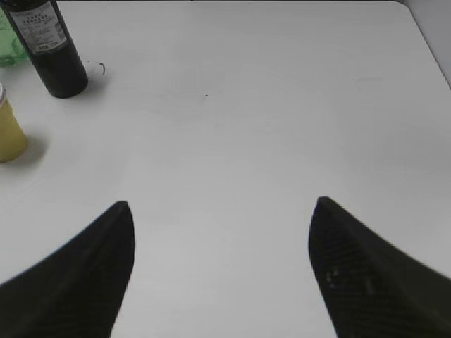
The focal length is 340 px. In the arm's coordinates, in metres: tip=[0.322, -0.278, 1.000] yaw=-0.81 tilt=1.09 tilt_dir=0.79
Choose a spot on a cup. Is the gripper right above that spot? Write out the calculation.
Cup: at (8, 129)
Spot straight below the gripper: below the picture
Gap right in the picture ≈ -0.254 m
Gap up in the picture ≈ 0.222 m
Picture right, in the arm's axes = (cos(yaw), sin(yaw)) = (cos(-0.81), sin(-0.81)) = (0.689, -0.724)
Picture up, in the arm's axes = (-sin(yaw), cos(yaw)) = (0.724, 0.689)
Move = gap right * picture right + gap up * picture up = -0.254 * (0.689, -0.724) + 0.222 * (0.724, 0.689) = (-0.014, 0.337) m
Target = tip + move = (0.322, -0.278) + (-0.014, 0.337) = (0.308, 0.059) m
Distance to move = sqrt((-0.014)^2 + 0.337^2) = 0.337 m
Lined up (within 0.02 m)? 0.337 >= 0.02, so no
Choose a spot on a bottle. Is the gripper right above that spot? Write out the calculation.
Bottle: at (49, 46)
Spot straight below the gripper: below the picture
Gap right in the picture ≈ -0.217 m
Gap up in the picture ≈ 0.324 m
Picture right, in the arm's axes = (cos(yaw), sin(yaw)) = (cos(-0.81), sin(-0.81)) = (0.689, -0.724)
Picture up, in the arm's axes = (-sin(yaw), cos(yaw)) = (0.724, 0.689)
Move = gap right * picture right + gap up * picture up = -0.217 * (0.689, -0.724) + 0.324 * (0.724, 0.689) = (0.085, 0.380) m
Target = tip + move = (0.322, -0.278) + (0.085, 0.380) = (0.407, 0.102) m
Distance to move = sqrt(0.085^2 + 0.380^2) = 0.389 m
Lined up (within 0.02 m)? 0.389 >= 0.02, so no
